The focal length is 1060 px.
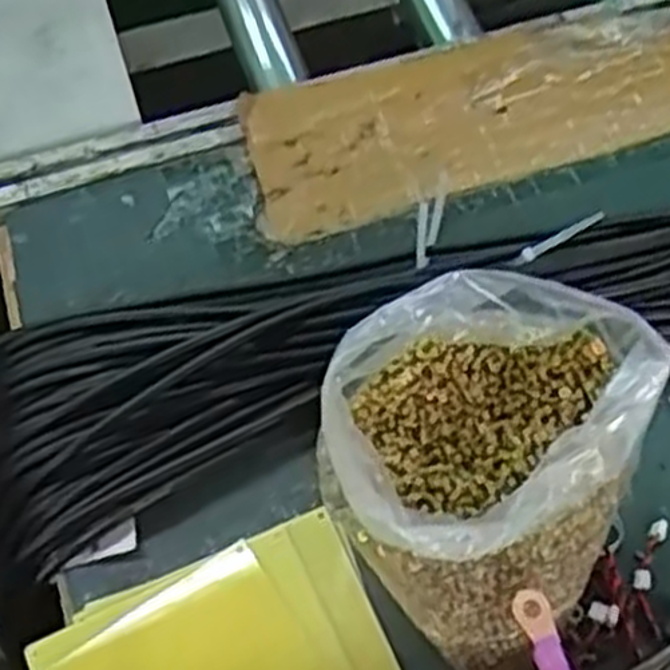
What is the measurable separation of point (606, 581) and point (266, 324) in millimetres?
247

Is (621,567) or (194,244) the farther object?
(194,244)

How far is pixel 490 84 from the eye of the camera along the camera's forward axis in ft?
2.580

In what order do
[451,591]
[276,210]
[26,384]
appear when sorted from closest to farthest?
1. [451,591]
2. [26,384]
3. [276,210]

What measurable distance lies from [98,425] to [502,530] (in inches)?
10.46

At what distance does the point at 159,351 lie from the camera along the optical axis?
65.4cm

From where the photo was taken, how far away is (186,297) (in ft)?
2.307

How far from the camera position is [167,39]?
3.600 feet

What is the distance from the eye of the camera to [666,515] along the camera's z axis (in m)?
0.623

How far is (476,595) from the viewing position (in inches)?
20.90

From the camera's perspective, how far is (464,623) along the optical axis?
546mm

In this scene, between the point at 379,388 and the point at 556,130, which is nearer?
the point at 379,388

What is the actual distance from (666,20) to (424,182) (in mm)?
244

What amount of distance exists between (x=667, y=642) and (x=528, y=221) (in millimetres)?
303

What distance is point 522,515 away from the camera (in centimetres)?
50.4

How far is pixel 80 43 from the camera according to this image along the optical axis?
832 millimetres

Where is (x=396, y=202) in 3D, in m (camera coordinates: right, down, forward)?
(0.043, -0.093, 0.738)

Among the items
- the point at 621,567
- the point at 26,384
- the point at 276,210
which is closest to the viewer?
the point at 621,567

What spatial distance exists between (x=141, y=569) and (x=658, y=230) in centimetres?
38.7

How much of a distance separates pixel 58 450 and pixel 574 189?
1.292ft

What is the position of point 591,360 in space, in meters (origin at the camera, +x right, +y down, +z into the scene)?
(0.139, 0.014, 0.570)

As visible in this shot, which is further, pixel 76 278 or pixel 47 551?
pixel 76 278

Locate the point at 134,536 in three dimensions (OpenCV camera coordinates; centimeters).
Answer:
(-11.6, 11.6, 62.6)
